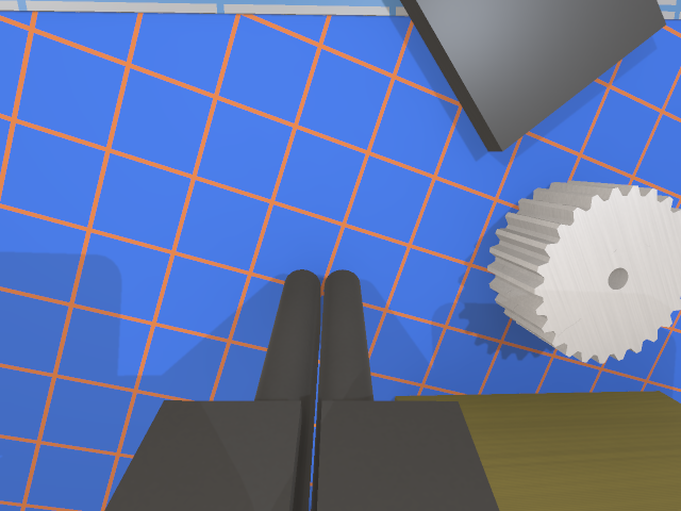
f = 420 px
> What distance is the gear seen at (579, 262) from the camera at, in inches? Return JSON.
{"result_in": 4.0}
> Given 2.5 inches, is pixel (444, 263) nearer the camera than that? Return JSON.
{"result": false}
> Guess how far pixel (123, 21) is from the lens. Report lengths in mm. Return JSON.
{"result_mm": 93}
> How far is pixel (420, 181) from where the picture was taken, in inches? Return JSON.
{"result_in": 4.5}
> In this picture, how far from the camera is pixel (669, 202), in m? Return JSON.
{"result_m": 0.104}
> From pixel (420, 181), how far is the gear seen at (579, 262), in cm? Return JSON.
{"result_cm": 4.4}
